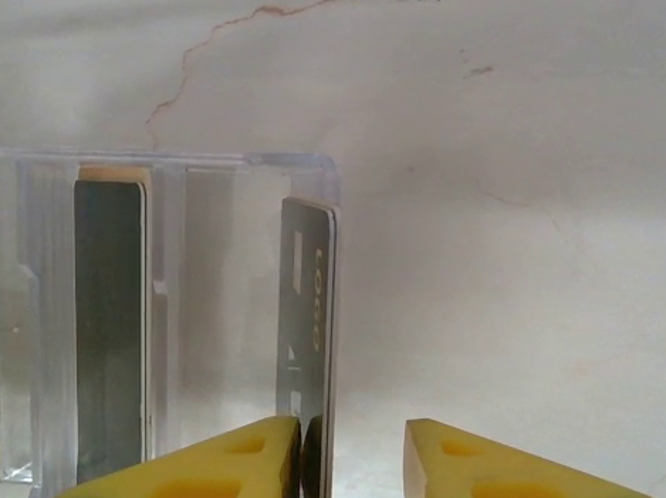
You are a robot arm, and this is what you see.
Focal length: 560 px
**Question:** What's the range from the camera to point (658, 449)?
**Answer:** About 14.6 centimeters

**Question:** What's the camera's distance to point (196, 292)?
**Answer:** About 16.3 centimeters

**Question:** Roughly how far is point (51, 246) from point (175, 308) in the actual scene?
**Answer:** About 4.3 centimeters

